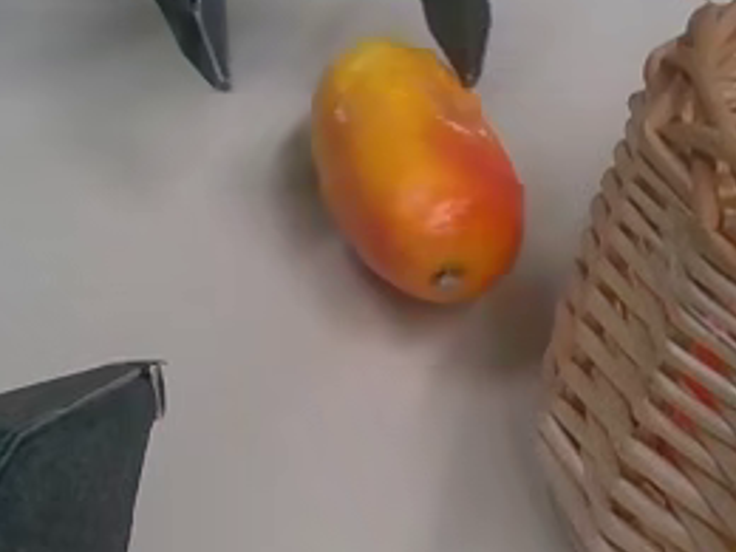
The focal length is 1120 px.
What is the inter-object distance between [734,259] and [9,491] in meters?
0.138

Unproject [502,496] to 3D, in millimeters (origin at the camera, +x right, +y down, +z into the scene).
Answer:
(32, 52, 259)

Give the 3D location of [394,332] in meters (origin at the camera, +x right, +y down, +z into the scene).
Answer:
(0.008, 0.015, 0.300)

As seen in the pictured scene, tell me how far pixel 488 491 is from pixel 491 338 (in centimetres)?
5.6

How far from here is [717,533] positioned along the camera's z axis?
0.199 meters

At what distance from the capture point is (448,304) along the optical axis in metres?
0.311

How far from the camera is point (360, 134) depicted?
29.3cm

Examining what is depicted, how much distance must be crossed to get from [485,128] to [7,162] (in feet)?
0.446

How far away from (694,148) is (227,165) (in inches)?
7.15

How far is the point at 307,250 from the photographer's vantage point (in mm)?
320

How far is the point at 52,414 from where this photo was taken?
7.9 cm

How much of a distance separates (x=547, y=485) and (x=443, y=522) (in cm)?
3.1

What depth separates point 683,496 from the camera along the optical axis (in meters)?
0.203

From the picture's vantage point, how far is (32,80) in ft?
1.193

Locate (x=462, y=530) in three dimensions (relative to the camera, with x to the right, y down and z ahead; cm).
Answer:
(2.2, 5.7, 24.9)

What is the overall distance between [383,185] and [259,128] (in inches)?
3.64

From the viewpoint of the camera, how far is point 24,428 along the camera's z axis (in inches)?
2.96

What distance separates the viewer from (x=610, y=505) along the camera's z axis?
225 mm
